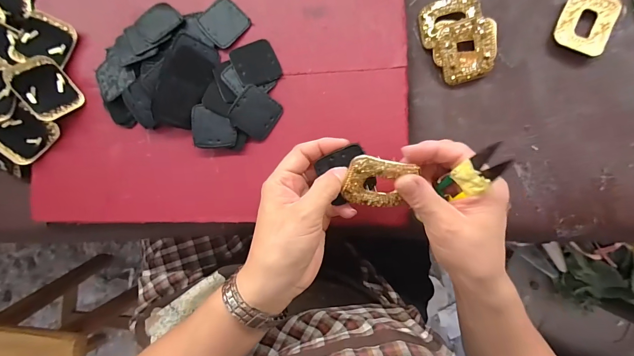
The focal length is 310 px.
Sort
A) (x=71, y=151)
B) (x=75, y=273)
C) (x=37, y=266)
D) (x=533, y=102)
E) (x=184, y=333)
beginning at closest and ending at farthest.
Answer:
(x=184, y=333), (x=533, y=102), (x=71, y=151), (x=75, y=273), (x=37, y=266)

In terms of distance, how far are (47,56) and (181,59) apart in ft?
0.502

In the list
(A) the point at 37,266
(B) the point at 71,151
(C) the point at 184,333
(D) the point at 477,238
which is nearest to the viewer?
(D) the point at 477,238

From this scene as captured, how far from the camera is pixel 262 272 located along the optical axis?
0.749 ft

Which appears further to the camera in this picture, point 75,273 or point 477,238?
point 75,273

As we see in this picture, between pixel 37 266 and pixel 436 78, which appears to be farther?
pixel 37 266

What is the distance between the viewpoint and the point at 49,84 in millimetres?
325

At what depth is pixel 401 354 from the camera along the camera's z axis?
236mm

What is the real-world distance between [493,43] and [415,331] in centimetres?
27.8

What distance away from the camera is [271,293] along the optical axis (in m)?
0.236

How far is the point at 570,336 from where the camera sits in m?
0.932

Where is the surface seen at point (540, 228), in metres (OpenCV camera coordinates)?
(0.220, 0.050, 0.310)

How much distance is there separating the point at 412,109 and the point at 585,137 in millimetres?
164

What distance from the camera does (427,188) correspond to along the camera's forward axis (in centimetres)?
22.7

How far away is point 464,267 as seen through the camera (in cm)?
23.3

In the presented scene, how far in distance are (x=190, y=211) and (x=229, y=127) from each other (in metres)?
0.100

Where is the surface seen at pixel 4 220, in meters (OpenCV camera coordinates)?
(-0.404, 0.055, 0.408)

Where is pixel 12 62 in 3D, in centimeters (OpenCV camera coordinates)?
(-30.9, -11.7, 32.0)

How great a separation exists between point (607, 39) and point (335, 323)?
36.9 centimetres

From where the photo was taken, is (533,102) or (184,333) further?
(533,102)

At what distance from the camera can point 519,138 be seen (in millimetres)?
309

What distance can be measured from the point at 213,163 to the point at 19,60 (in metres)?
0.224

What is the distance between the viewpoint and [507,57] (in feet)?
1.032
